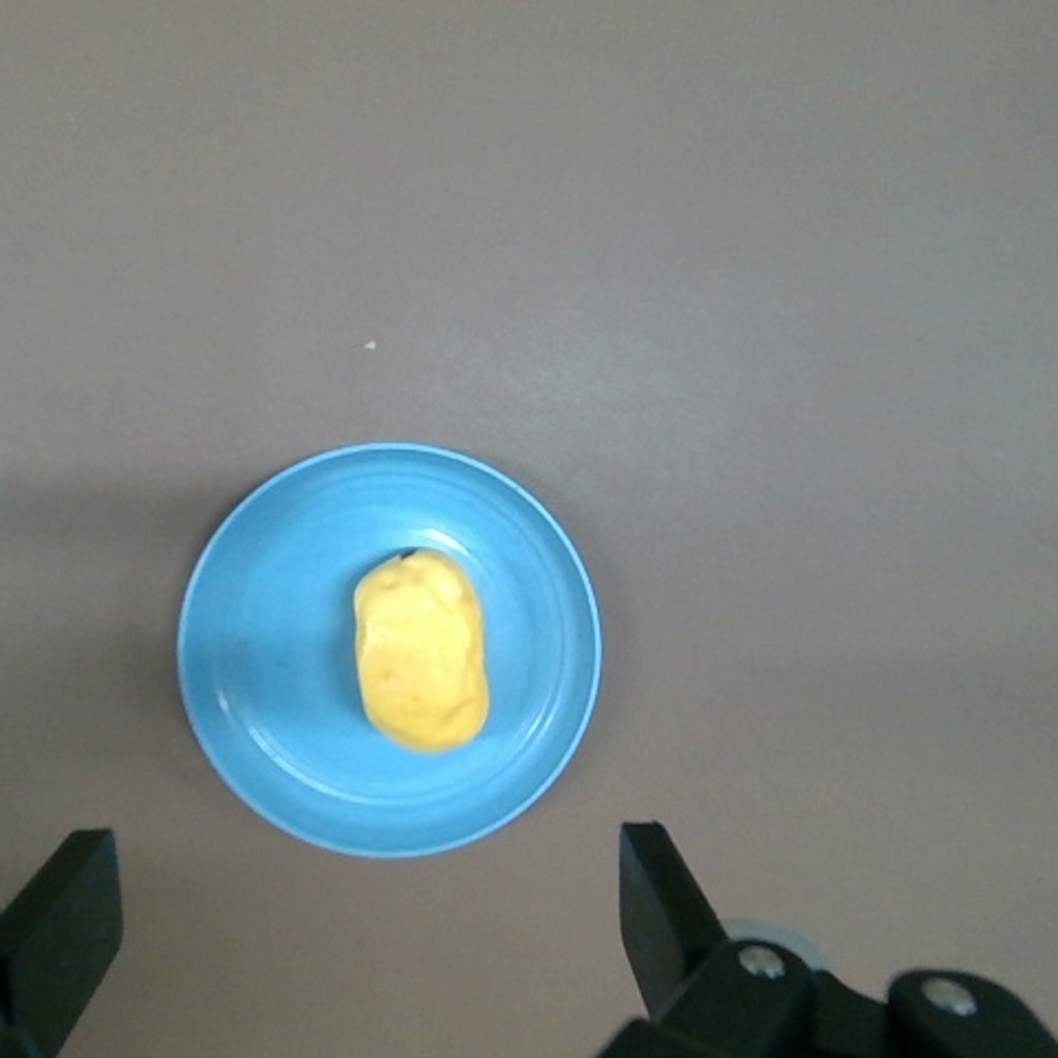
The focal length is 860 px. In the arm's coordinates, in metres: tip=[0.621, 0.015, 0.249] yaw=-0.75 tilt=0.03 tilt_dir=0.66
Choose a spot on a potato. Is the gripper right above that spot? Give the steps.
Potato: pixel (422, 649)
Spot straight below the gripper: (394, 631)
Gap right in the image ≈ 0.012 m
Gap up in the image ≈ -0.008 m
Image right, in the arm's axes = (cos(yaw), sin(yaw)) = (cos(-0.75), sin(-0.75)) = (0.732, -0.682)
Image up, in the arm's axes = (-sin(yaw), cos(yaw)) = (0.682, 0.732)
Move = gap right · image right + gap up · image up = 0.012 · (0.732, -0.682) + (-0.008) · (0.682, 0.732) = (0.003, -0.014) m
Target = tip + move = (0.621, 0.015) + (0.003, -0.014) = (0.624, 0.001) m
Length of the move = √(0.003² + (-0.014)²) = 0.014 m
Lined up (within 0.02 m)? 0.014 < 0.02, so yes
